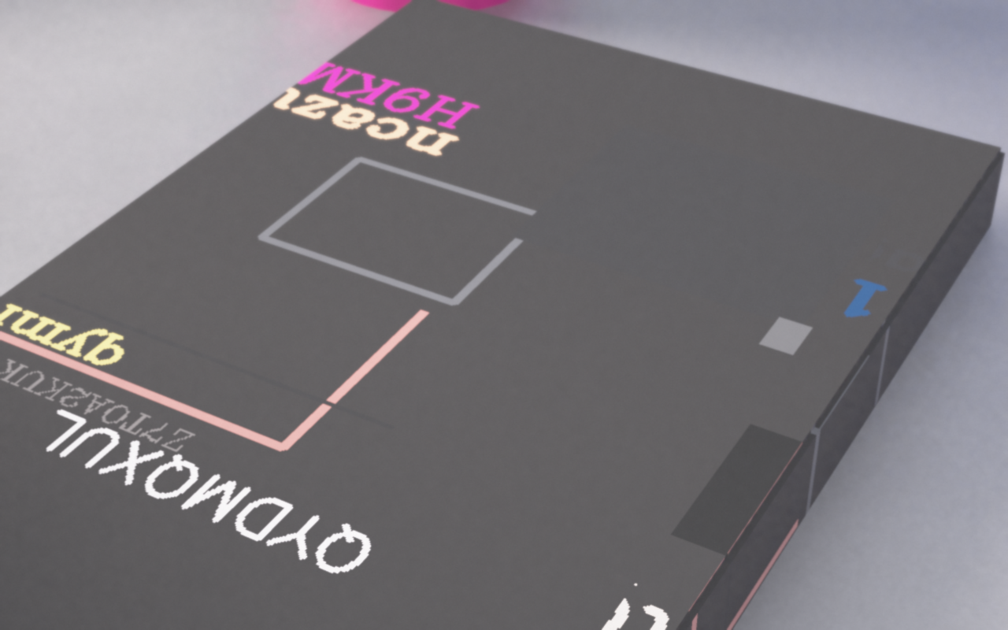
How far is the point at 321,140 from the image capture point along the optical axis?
0.36 m

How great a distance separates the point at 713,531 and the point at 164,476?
8.7 cm

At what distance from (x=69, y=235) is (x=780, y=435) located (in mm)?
163

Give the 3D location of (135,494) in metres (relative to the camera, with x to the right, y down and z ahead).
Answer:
(-0.058, 0.028, 0.273)

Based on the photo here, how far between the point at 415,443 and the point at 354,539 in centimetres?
2.4

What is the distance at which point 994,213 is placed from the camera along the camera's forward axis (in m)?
0.37

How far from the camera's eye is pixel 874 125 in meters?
0.36

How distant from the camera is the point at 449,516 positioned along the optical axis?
0.882 feet

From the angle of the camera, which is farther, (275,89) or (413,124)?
(275,89)

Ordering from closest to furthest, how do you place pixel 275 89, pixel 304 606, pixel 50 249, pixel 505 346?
pixel 304 606 < pixel 505 346 < pixel 50 249 < pixel 275 89

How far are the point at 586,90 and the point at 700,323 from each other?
0.284ft

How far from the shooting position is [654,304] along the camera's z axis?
0.31 metres

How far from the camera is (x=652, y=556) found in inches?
10.30

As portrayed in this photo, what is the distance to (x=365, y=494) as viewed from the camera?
0.895 ft

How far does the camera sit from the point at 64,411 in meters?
0.29

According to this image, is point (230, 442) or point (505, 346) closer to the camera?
point (230, 442)

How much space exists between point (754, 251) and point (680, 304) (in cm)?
2.3

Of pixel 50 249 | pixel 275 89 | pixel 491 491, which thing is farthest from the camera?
pixel 275 89

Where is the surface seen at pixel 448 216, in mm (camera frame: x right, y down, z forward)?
(-11, -19, 337)

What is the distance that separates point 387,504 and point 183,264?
7.8cm

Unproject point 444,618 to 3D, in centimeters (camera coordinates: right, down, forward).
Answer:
(-0.9, 4.4, 25.1)

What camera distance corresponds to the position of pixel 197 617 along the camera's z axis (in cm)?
25.2
